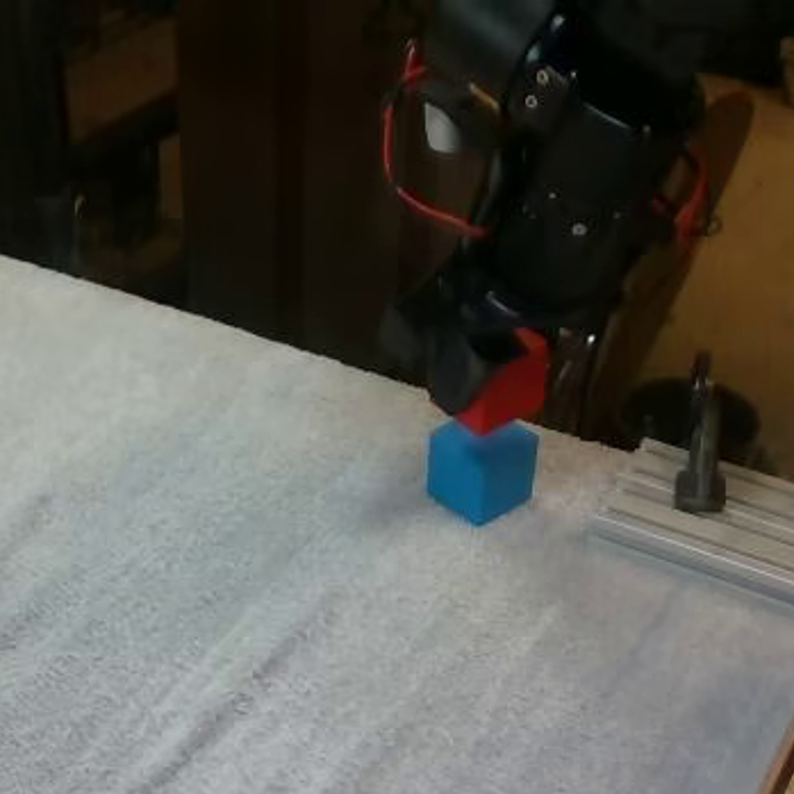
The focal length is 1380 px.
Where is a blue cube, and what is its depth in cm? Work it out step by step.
Position in the image: (481, 476)
Opposite edges: (426, 471), (533, 475)
Size in the image = √((533 - 426)² + (475 - 471)²) = 107 px
Physical size ≈ 5.5 cm
Depth = focal length × physical size / size in the image = 1380 × 5.5 / 107 = 70.9 cm
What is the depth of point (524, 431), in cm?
70.9
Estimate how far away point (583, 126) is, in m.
0.54
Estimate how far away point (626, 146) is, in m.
0.54
